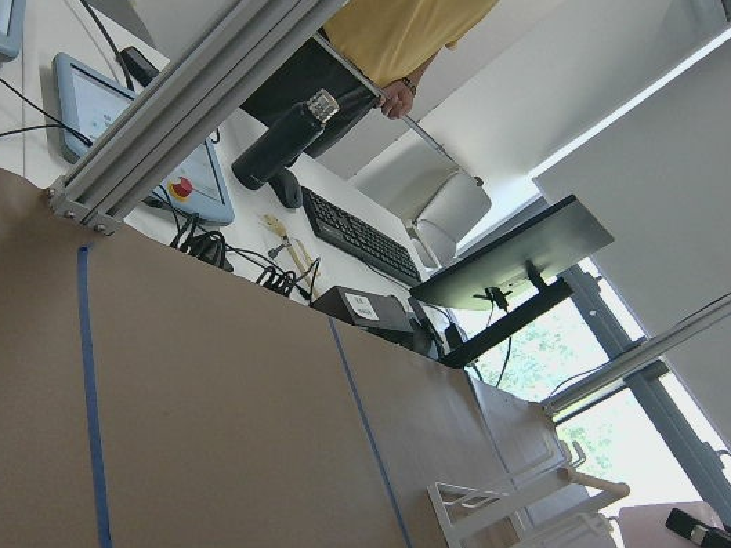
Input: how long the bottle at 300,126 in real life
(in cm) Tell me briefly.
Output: The overall length of the bottle at 300,126 works out to 22.9 cm.
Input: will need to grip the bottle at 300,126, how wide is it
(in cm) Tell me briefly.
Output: The width across the bottle at 300,126 works out to 7.0 cm.
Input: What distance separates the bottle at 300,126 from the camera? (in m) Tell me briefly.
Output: The estimated depth of the bottle at 300,126 from the camera is 1.149 m.
